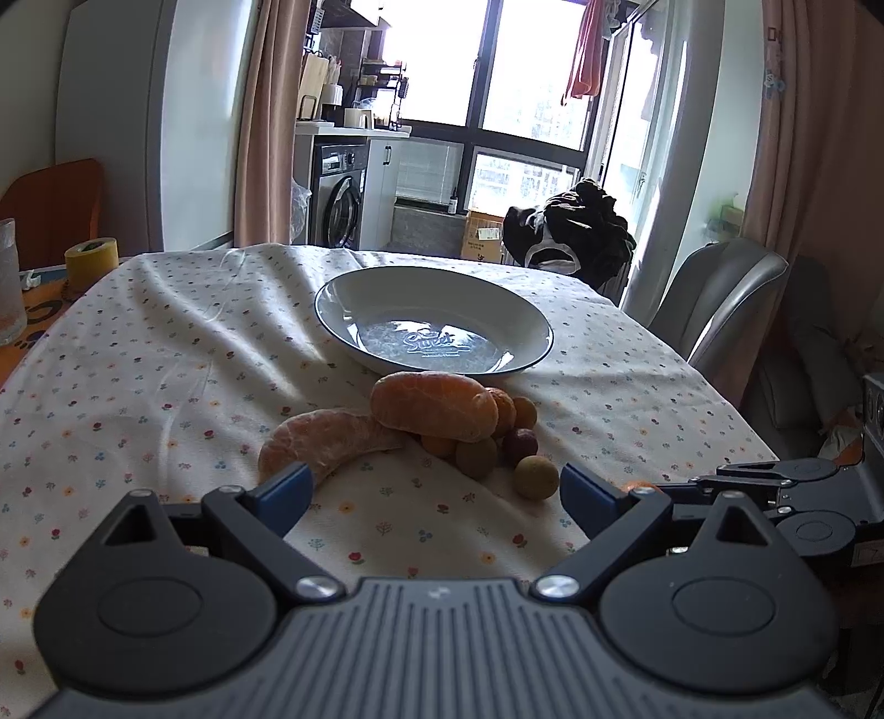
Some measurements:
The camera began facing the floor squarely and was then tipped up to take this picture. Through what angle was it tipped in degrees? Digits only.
59
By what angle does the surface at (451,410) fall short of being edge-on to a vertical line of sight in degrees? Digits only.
34
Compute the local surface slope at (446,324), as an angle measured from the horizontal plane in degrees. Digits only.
4
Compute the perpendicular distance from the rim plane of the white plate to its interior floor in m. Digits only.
0.032
